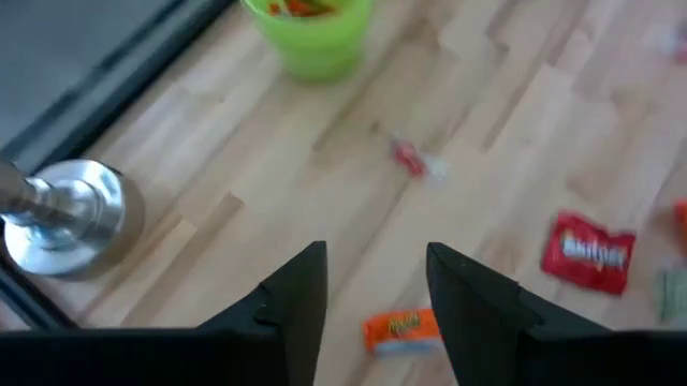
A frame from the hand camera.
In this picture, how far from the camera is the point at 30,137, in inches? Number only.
17.6
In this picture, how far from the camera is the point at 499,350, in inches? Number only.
2.5
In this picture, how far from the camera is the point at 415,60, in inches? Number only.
17.7
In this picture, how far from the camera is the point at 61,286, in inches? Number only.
14.7
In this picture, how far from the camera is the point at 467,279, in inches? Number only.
3.1
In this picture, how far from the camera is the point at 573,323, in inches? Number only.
2.4
